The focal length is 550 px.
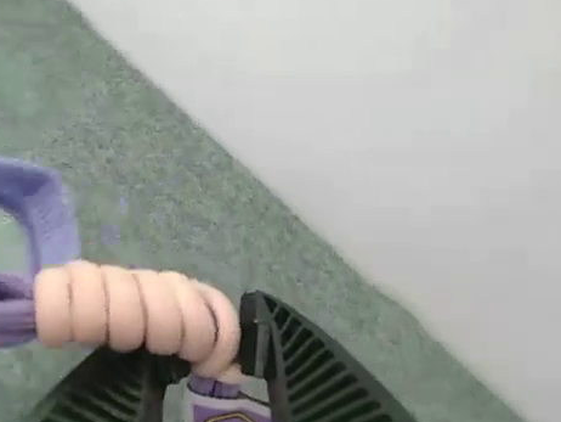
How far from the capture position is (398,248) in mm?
497

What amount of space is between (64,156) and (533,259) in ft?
1.224

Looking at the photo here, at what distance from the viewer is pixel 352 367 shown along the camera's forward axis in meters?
0.101

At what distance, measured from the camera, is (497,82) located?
0.381 metres

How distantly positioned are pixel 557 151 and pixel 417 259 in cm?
15.4

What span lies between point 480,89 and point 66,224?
0.326 m

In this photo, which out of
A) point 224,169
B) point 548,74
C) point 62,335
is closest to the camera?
point 62,335

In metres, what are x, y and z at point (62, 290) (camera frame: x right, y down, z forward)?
(-0.038, 0.014, 0.094)

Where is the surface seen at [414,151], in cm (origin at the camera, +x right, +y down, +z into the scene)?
(10.6, -4.7, 43.6)

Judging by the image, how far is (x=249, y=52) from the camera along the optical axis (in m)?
0.438

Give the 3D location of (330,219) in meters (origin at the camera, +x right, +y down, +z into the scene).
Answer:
(0.046, 0.008, 0.502)

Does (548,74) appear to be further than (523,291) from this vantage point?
No

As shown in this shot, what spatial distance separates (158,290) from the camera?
0.105 meters

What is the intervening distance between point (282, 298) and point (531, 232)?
0.204 metres

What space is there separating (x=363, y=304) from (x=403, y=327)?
0.045 meters

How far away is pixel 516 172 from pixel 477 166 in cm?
2.7

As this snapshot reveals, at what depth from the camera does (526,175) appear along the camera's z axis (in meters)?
0.412

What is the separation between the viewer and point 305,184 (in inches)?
19.26

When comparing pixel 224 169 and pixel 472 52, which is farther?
pixel 224 169

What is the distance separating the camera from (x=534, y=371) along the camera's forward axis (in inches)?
20.25

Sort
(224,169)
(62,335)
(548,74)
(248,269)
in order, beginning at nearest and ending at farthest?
1. (62,335)
2. (548,74)
3. (248,269)
4. (224,169)

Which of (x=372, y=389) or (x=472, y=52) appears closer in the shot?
(x=372, y=389)

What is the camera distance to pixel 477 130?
1.334 ft
